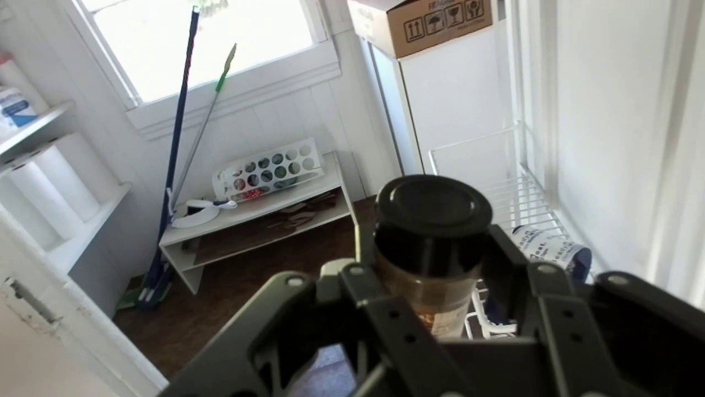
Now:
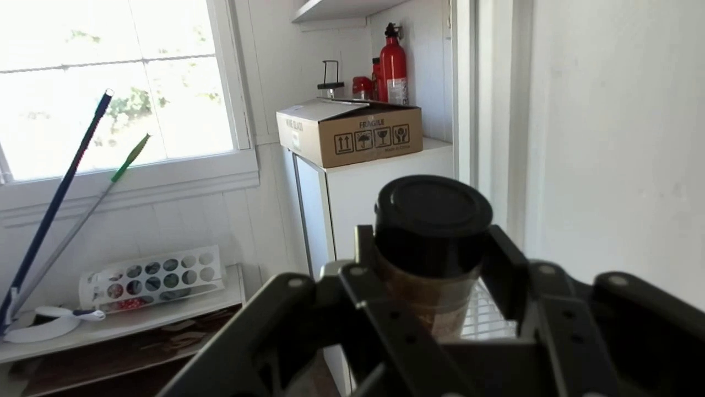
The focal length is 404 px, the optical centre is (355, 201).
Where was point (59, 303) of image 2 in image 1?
[201, 196]
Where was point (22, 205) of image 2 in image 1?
[155, 121]
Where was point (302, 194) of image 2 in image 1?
[381, 82]
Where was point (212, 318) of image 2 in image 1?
[319, 200]
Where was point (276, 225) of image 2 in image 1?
[362, 113]
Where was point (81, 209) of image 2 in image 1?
[199, 118]
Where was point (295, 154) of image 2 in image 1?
[370, 43]
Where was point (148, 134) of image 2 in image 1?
[236, 43]
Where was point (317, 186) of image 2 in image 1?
[393, 77]
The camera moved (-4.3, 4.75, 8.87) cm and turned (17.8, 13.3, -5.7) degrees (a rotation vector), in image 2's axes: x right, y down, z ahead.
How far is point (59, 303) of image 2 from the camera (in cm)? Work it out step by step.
Match in image 1: (201, 196)
Lens distortion: small
With the camera's turn undone = (201, 196) rotated by (-17.8, -13.3, 5.7) degrees = (65, 310)
Parallax in y = 310 - 303 = 7 px, too small to triangulate
Estimated depth ~ 137.7 cm
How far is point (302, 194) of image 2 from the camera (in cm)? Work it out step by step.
Match in image 1: (381, 82)
Lens distortion: small
With the camera's turn undone = (381, 82) rotated by (-17.8, -13.3, 5.7) degrees = (292, 209)
Parallax in y = 209 - 194 = 15 px
Pixels from centre = 209 - 201 = 8 px
Depth = (focal length * move down - pixels from centre * move ahead) / parallax = (404 * 4.75 - 8 * 8.87) / 15 = (1919 - 70.96) / 15 = 1848.04 / 15 = 123.2 cm
